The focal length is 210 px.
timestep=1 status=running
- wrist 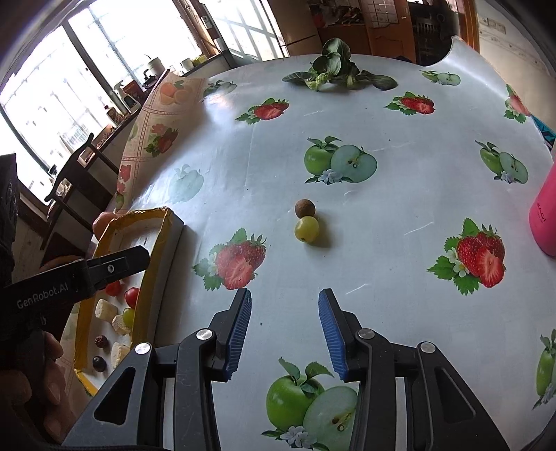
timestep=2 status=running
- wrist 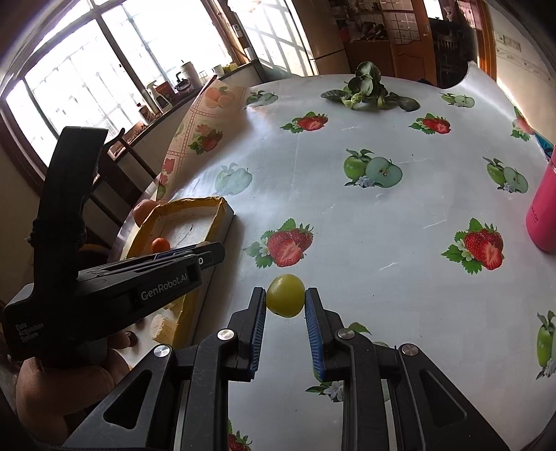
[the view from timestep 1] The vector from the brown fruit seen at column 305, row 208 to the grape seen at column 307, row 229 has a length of 0.026 metres.
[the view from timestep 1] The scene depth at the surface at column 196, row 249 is 0.260 metres.
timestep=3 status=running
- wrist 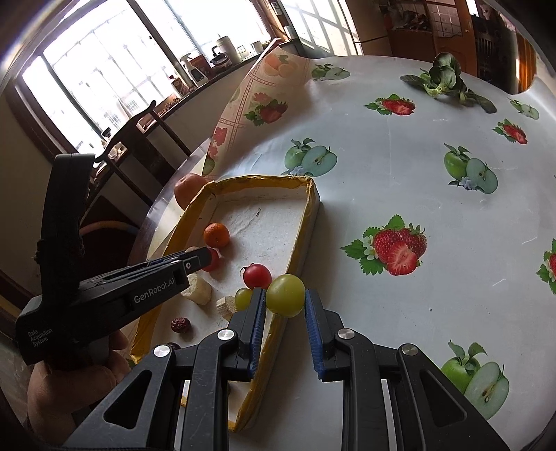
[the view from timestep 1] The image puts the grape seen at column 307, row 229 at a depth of 0.201 metres.
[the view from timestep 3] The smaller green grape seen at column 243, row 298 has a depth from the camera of 0.219 metres.
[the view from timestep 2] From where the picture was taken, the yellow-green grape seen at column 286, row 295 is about 0.117 metres away.
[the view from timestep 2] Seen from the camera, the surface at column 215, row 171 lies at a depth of 0.428 metres.
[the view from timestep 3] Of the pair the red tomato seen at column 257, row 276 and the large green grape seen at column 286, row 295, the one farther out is the red tomato.
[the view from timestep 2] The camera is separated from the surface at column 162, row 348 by 0.063 metres.
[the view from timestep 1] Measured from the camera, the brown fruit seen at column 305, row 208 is 0.215 metres away.
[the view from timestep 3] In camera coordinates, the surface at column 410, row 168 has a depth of 0.243 metres.
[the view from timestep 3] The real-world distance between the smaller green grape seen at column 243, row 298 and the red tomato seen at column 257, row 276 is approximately 0.029 metres.
